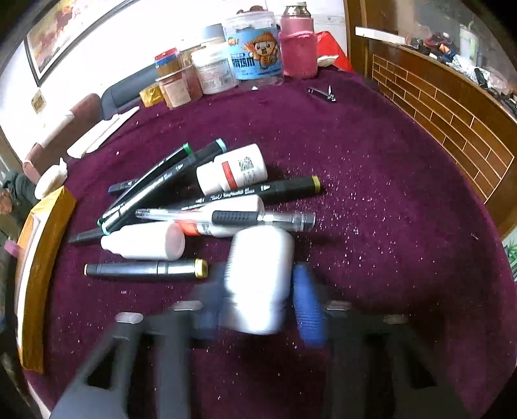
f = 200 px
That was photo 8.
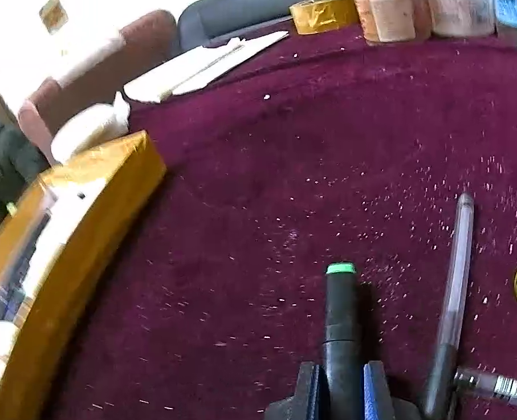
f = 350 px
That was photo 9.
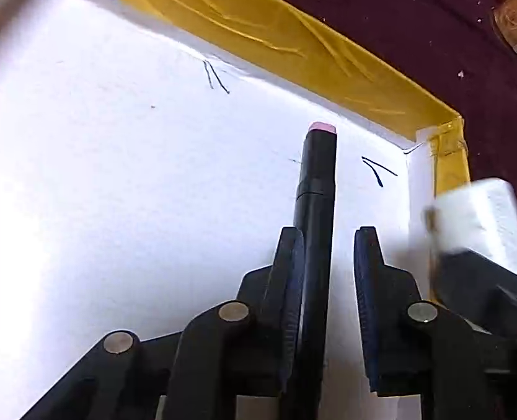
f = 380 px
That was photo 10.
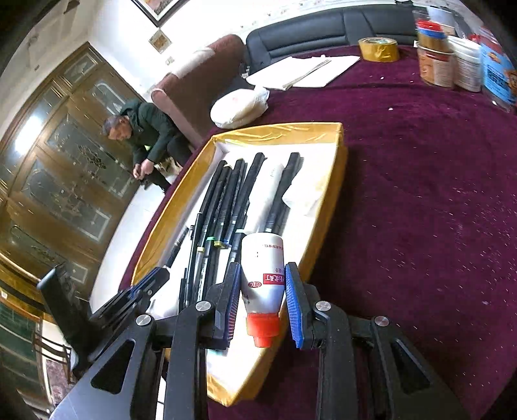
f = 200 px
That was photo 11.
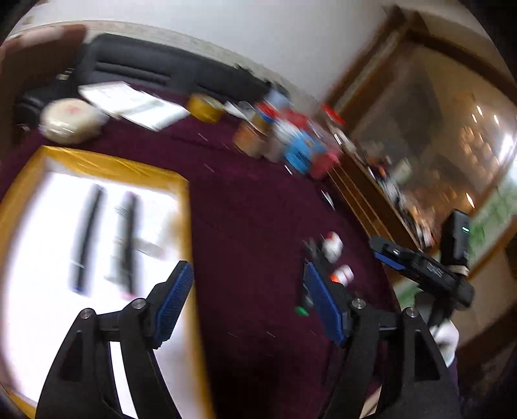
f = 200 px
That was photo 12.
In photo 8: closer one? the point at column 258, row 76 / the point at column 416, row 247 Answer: Comparing the point at column 258, row 76 with the point at column 416, row 247, the nearer to the camera is the point at column 416, row 247.
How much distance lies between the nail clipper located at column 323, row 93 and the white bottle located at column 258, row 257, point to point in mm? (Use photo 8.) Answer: The white bottle located at column 258, row 257 lies at a distance from the nail clipper located at column 323, row 93 of about 288 millimeters.
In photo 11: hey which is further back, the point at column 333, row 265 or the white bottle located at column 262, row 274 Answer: Of the two, the point at column 333, row 265 and the white bottle located at column 262, row 274, the farther is the point at column 333, row 265.
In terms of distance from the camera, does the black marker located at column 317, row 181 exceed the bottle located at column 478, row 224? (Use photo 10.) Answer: yes
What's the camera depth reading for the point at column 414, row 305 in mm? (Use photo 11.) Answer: The distance from the camera to the point at column 414, row 305 is 117 millimeters.
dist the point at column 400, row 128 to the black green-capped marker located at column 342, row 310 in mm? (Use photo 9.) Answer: Taking depth into account, the point at column 400, row 128 and the black green-capped marker located at column 342, row 310 are 152 millimeters apart.
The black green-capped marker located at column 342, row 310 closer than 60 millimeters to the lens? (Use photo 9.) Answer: no
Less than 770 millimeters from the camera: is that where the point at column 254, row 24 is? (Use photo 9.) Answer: no
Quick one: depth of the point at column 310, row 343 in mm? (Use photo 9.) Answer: The camera's distance to the point at column 310, row 343 comes out to 136 millimeters.
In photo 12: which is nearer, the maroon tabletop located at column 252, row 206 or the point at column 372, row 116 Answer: Looking at the maroon tabletop located at column 252, row 206 and the point at column 372, row 116, the camera sits closer to the maroon tabletop located at column 252, row 206.
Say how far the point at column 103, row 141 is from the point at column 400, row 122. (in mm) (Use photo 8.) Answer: The actual distance between the point at column 103, row 141 and the point at column 400, row 122 is close to 601 millimeters.
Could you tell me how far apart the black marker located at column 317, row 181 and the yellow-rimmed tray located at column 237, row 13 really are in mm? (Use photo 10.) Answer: A string stretched from the black marker located at column 317, row 181 to the yellow-rimmed tray located at column 237, row 13 would measure 77 millimeters.
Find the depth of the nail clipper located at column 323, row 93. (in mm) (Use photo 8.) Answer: The depth of the nail clipper located at column 323, row 93 is 260 millimeters.
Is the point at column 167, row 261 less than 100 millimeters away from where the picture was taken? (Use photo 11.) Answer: no
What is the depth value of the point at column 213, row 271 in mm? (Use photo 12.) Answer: The camera sees the point at column 213, row 271 at a depth of 245 millimeters.
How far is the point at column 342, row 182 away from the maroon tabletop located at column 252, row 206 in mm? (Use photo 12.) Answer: A string stretched from the point at column 342, row 182 to the maroon tabletop located at column 252, row 206 would measure 1048 millimeters.
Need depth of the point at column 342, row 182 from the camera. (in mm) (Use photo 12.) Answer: Measured from the camera, the point at column 342, row 182 is 1211 millimeters away.
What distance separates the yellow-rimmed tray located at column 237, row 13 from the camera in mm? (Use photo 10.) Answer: The photo places the yellow-rimmed tray located at column 237, row 13 at a depth of 143 millimeters.
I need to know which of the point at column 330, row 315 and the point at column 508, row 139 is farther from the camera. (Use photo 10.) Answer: Of the point at column 330, row 315 and the point at column 508, row 139, the camera is farther from the point at column 508, row 139.
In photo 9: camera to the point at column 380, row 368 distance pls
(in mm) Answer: The distance between the lens and the point at column 380, row 368 is 95 millimeters.
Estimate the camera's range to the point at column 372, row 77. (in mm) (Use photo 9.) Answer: The camera depth at the point at column 372, row 77 is 299 millimeters.
